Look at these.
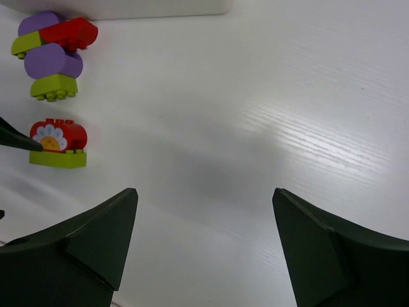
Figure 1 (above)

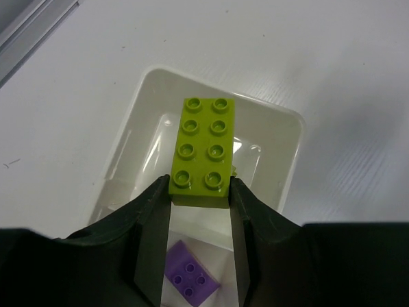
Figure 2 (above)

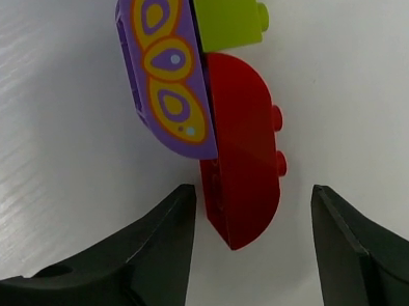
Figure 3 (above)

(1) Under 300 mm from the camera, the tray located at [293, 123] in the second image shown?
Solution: Yes.
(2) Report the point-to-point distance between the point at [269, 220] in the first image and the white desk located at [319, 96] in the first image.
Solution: The actual distance between the point at [269, 220] in the first image and the white desk located at [319, 96] in the first image is close to 152 mm.
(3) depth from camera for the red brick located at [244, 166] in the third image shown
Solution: Looking through the camera, the red brick located at [244, 166] in the third image shown is about 127 mm away.
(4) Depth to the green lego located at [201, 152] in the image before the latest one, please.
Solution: The distance between the lens and the green lego located at [201, 152] in the image before the latest one is 142 mm.
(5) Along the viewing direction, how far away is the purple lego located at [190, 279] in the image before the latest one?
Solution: From the lens, the purple lego located at [190, 279] in the image before the latest one is about 264 mm away.
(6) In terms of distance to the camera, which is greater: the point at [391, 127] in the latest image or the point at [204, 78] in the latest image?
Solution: Of the point at [391, 127] in the latest image and the point at [204, 78] in the latest image, the more remote from the camera is the point at [391, 127] in the latest image.
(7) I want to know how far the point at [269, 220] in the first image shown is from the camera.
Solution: In camera coordinates, the point at [269, 220] in the first image shown has a depth of 298 mm.
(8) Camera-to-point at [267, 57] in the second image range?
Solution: The picture puts the point at [267, 57] in the second image at a depth of 320 mm.
